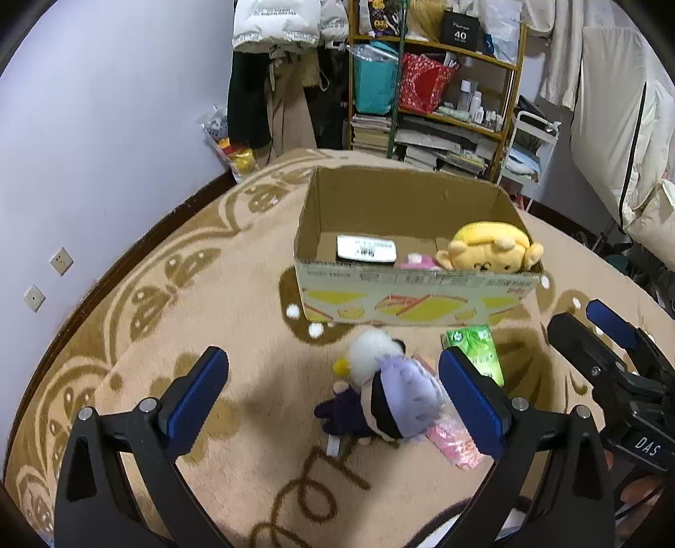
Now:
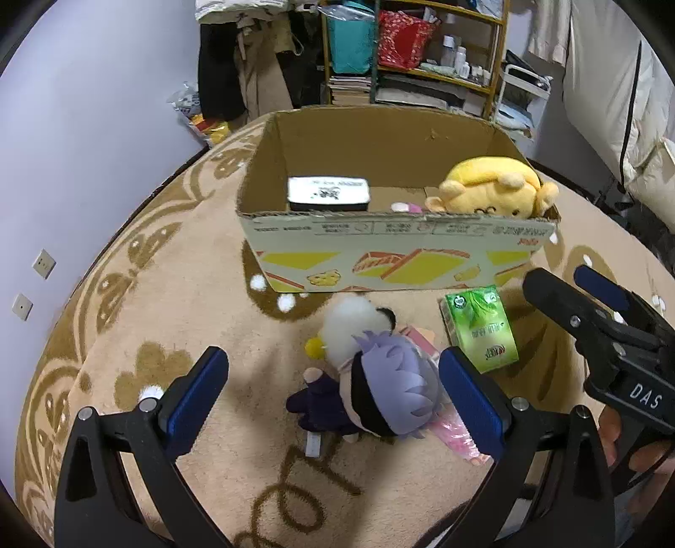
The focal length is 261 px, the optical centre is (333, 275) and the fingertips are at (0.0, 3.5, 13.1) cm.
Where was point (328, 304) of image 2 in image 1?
[351, 333]
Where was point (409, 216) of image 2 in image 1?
[424, 271]
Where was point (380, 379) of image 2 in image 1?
[394, 390]
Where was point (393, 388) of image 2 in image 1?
[404, 398]
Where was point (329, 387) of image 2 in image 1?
[353, 397]
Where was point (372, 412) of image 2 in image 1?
[386, 417]
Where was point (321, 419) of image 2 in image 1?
[343, 423]
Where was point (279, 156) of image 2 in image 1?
[317, 206]
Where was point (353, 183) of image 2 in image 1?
[385, 245]
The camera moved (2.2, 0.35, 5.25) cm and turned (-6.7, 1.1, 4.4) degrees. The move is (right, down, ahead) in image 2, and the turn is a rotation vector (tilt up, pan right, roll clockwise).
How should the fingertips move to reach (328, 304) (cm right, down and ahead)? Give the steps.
Same point in image 1: (351, 333)
Lens distortion: small
With the camera's turn undone = (351, 333) rotated by (6.7, -1.1, -4.4) degrees = (349, 300)
Parallax in x = 349 - 328 = 21 px
Pixels from centre = 349 - 333 = 16 px
Depth = (focal length * move right - pixels from centre * move ahead) / parallax = (261 * 2.2 - 16 * 5.25) / 21 = (574.2 - 84) / 21 = 490.2 / 21 = 23.3 cm
Right of the camera = (x - centre x) * depth / focal length = (328 - 333) * 23.3 / 261 = -0.4 cm
Down from the camera = (y - centre y) * depth / focal length = (304 - 275) * 23.3 / 261 = 2.6 cm
From the fingertips = (right, down, depth) - fingertips = (-0.4, 2.6, 23.3) - (0.0, 3.5, 13.1) = (-0.4, -0.9, 10.2) cm
Between the fingers? no
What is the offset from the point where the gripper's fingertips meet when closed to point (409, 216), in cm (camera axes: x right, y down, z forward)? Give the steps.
Same point in image 1: (424, 271)
Lens distortion: too large to triangulate
Estimated depth: about 14.4 cm
Right of the camera: about 4.4 cm
Down from the camera: about -3.4 cm
From the fingertips = (right, down, depth) - fingertips = (4.4, -3.4, 14.4) - (0.0, 3.5, 13.1) = (4.4, -6.9, 1.3) cm
Between the fingers? no
